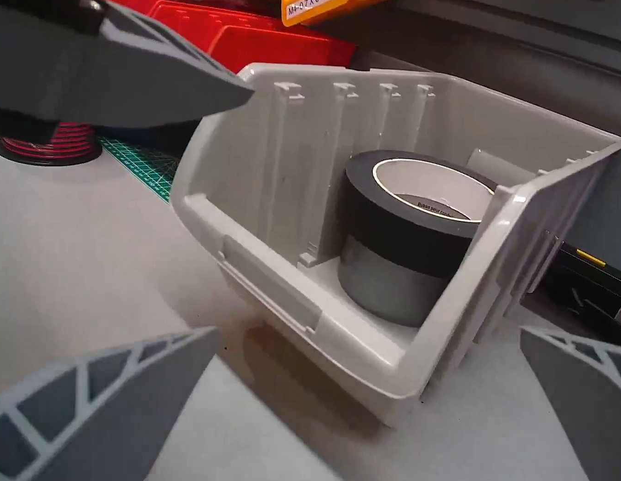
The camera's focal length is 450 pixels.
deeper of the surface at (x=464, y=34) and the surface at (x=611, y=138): surface at (x=464, y=34)
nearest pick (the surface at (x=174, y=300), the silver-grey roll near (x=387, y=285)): silver-grey roll near (x=387, y=285)
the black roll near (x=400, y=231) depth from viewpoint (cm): 22
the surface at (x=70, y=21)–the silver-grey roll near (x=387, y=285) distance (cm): 19
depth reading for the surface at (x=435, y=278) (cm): 23
